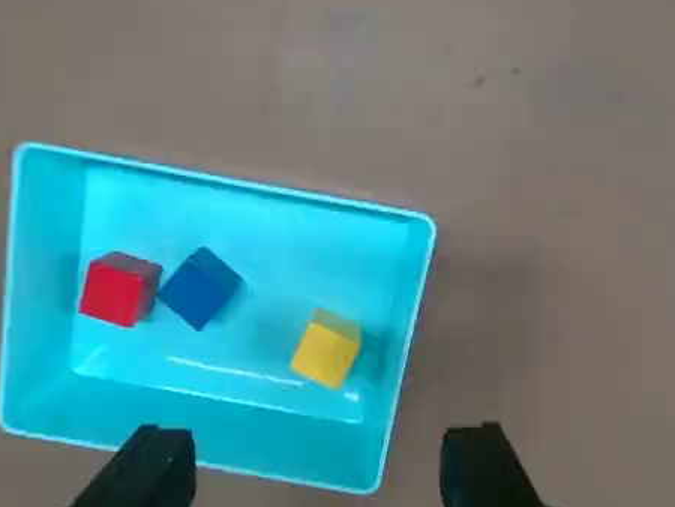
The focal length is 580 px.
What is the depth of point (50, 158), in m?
0.464
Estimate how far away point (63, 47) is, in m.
0.503
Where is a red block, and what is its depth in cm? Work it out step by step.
Pixel: (119, 293)
Edge pixels: (88, 279), (154, 299)
Size in the image = sqrt((154 - 88)^2 + (299 - 279)^2) = 69 px
True size ≈ 5.9 cm
Distance from the camera = focal length * true size / size in the image = 580 * 5.9 / 69 = 49.6 cm
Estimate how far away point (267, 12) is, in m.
0.496
